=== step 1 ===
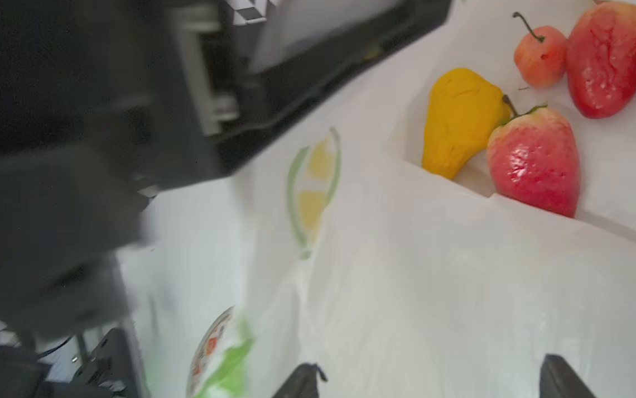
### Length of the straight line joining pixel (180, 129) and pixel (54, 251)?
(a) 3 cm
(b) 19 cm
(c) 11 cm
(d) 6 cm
(a) 3 cm

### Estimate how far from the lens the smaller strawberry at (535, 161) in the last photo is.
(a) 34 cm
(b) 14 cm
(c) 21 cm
(c) 21 cm

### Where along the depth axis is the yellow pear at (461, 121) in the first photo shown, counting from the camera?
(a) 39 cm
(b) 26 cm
(b) 26 cm

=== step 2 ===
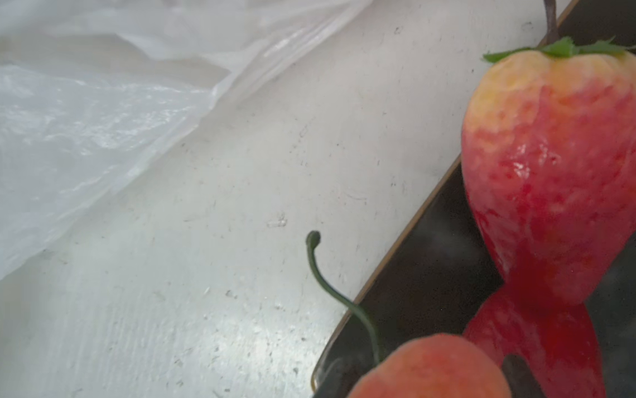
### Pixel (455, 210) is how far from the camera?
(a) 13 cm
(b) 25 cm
(a) 13 cm

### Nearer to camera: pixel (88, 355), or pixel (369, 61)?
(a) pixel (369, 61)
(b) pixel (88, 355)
(a) pixel (369, 61)

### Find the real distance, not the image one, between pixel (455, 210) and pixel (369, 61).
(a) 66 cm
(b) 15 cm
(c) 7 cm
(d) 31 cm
(c) 7 cm

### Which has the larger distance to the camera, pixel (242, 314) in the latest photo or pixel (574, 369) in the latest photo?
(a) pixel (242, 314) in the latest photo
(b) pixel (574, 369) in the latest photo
(a) pixel (242, 314) in the latest photo

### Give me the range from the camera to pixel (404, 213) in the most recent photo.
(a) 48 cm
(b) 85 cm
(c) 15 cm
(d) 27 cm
(c) 15 cm

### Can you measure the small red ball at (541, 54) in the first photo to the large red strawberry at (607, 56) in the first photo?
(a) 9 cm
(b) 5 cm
(b) 5 cm

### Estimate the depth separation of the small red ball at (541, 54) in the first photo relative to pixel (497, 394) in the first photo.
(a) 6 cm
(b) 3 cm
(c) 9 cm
(b) 3 cm

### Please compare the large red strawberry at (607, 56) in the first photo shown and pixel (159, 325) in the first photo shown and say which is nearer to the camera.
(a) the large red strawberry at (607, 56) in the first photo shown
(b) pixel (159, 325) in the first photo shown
(a) the large red strawberry at (607, 56) in the first photo shown

